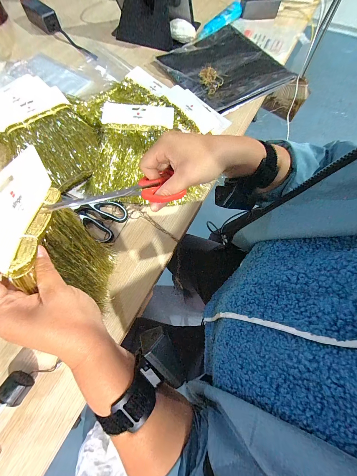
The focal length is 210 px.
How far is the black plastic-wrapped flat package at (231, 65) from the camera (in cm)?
62.1
